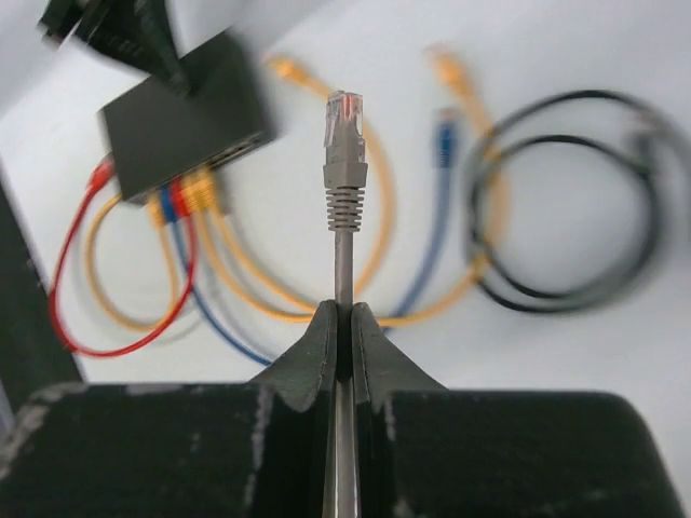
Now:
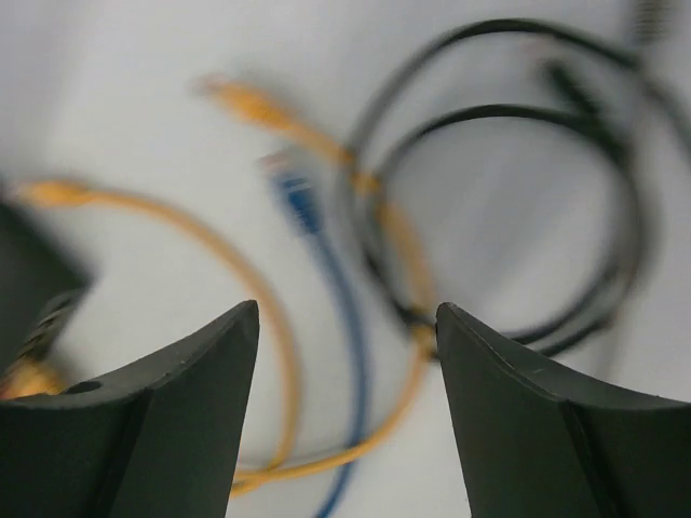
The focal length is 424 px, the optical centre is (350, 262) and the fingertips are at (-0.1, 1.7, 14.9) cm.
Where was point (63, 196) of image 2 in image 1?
[291, 74]
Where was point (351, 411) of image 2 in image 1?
[408, 289]
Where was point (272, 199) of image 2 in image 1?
[431, 137]
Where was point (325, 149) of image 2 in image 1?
[479, 122]
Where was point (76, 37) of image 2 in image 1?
out of view
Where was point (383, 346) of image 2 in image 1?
[451, 258]
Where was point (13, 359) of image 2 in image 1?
[201, 161]
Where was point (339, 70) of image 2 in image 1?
[514, 80]
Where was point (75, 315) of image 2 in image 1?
[252, 152]
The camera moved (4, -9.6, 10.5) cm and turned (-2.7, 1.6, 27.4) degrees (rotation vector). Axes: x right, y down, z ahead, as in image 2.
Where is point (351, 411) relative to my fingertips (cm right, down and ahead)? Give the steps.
In image 1: (408, 289)
Lens distortion: small
With the camera's turn undone = (408, 289) rotated by (2.7, -1.6, -27.4) degrees = (398, 243)
Parallax in y = 243 - 411 = -168 px
Pixels from centre = 243 - 262 = -19 px
Depth = (focal length · move down - pixels from centre · move ahead) / parallax = (424 · (-9.6) - (-19) · 10.5) / (-168) = (-4070.4 - (-199.5)) / (-168) = -3870.9 / (-168) = 23.0 cm
Right of the camera = (x - centre x) · depth / focal length = (351 - 350) · 23.0 / 424 = 0.1 cm
Down from the camera = (y - centre y) · depth / focal length = (411 - 262) · 23.0 / 424 = 8.1 cm
Offset = (right, down, depth) - fingertips = (0.1, 8.1, 23.0) - (-0.1, 1.7, 14.9) = (0.2, 6.4, 8.1) cm
Is that point where the fingertips would close? no
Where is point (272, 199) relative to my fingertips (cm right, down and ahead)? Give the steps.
In image 1: (431, 137)
Lens distortion: small
With the camera's turn undone = (431, 137) rotated by (2.7, -1.6, -27.4) degrees = (348, 95)
Parallax in y = 95 - 199 = -104 px
Pixels from centre = 95 - 262 = -167 px
Depth = (focal length · move down - pixels from centre · move ahead) / parallax = (424 · (-9.6) - (-167) · 10.5) / (-104) = (-4070.4 - (-1753.5)) / (-104) = -2316.9 / (-104) = 22.3 cm
Right of the camera = (x - centre x) · depth / focal length = (272 - 350) · 22.3 / 424 = -4.1 cm
Down from the camera = (y - centre y) · depth / focal length = (199 - 262) · 22.3 / 424 = -3.3 cm
Offset = (right, down, depth) - fingertips = (-4.1, -3.3, 22.3) - (-0.1, 1.7, 14.9) = (-4.0, -5.0, 7.4) cm
Is that point where the fingertips would close? no
